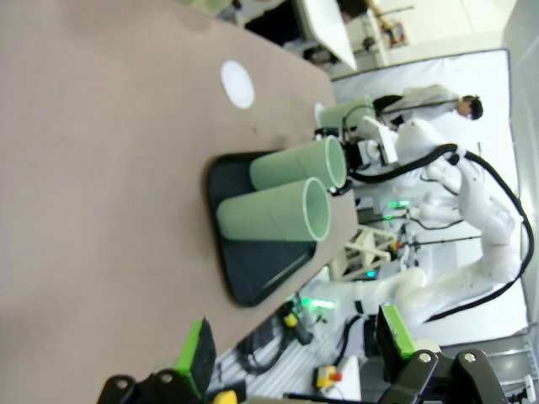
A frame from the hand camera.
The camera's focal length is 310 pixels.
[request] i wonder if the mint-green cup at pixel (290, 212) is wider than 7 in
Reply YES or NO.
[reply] NO.
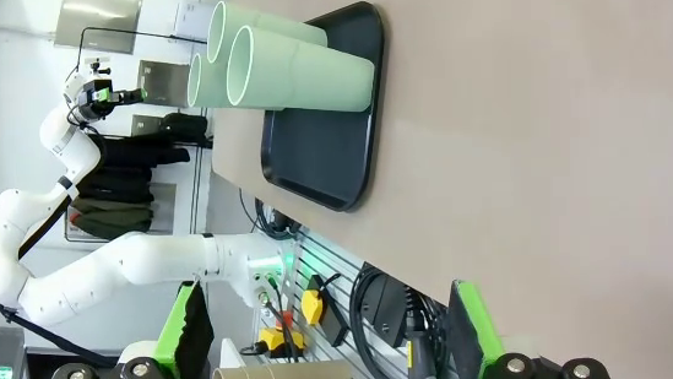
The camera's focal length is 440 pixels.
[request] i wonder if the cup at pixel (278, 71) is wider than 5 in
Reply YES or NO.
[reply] NO.
